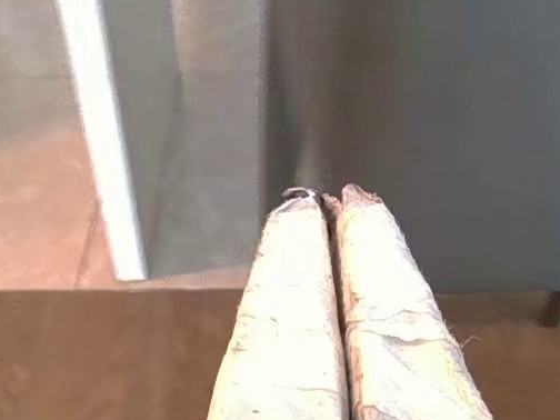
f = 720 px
Input: How far into the scene is the spot at 159,107, counting from the camera?
Output: Somewhere near 1230mm.
Input: depth from camera for the spot at 2,137
Output: 1354mm.
Input: Which of the spot at 526,156 and the spot at 73,411 is at the front, depth-wise?
Output: The spot at 526,156.
